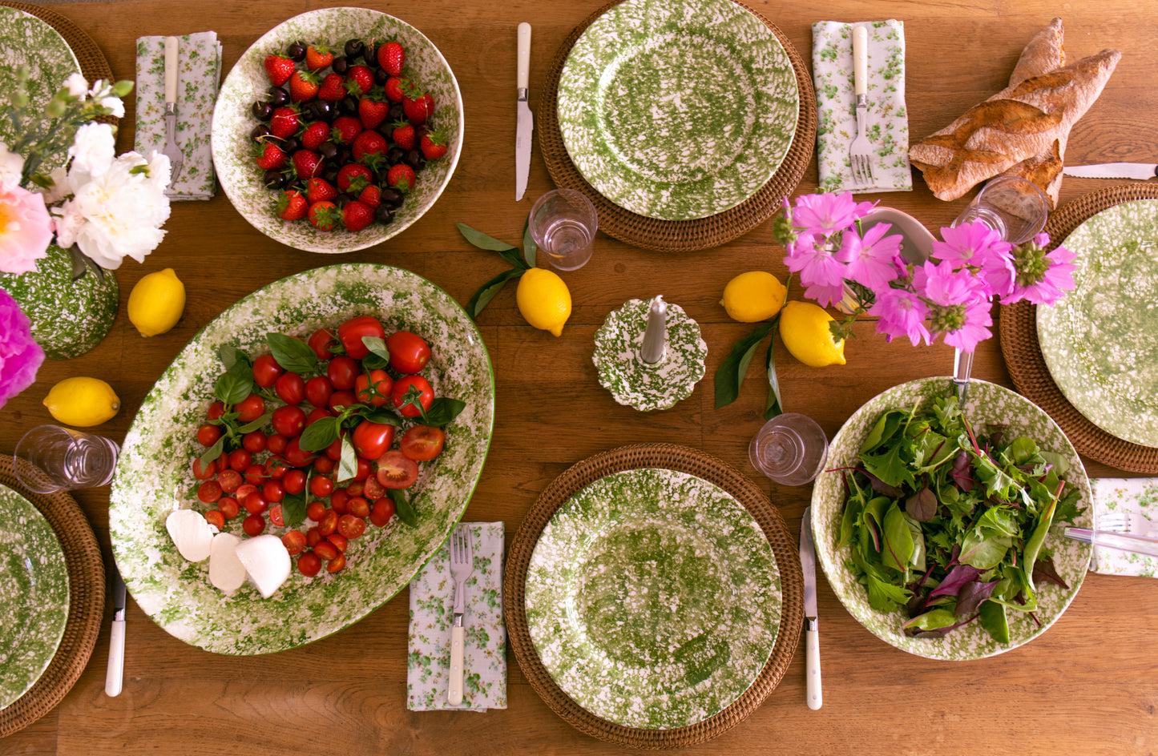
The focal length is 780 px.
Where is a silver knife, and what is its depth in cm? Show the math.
Location: (809, 612)
Edge pixels: (804, 507), (814, 706)
Span in the image = √((814 - 804)² + (706 - 507)²) = 199 px
Actual span ≈ 21.8 cm
Distance from the camera = focal length × actual span / span in the image = 780 × 21.8 / 199 = 85.4 cm
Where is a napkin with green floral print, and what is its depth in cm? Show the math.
Location: (474, 622)
Edge pixels: (446, 708), (476, 522)
Span in the image = √((476 - 446)² + (708 - 522)²) = 188 px
Actual span ≈ 20.9 cm
Distance from the camera = focal length × actual span / span in the image = 780 × 20.9 / 188 = 86.7 cm
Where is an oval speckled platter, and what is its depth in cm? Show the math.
Location: (377, 548)
Edge pixels: (154, 618), (449, 299)
Span in the image = √((449 - 154)² + (618 - 299)²) = 434 px
Actual span ≈ 47.5 cm
Distance from the camera = focal length × actual span / span in the image = 780 × 47.5 / 434 = 85.4 cm
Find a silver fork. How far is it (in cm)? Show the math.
Location: (460, 605)
Edge pixels: (453, 705), (462, 524)
Span in the image = √((462 - 453)² + (705 - 524)²) = 181 px
Actual span ≈ 20.2 cm
Distance from the camera = focal length × actual span / span in the image = 780 × 20.2 / 181 = 87.0 cm
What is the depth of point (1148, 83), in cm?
91.7
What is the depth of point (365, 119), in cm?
85.3
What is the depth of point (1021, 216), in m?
0.863
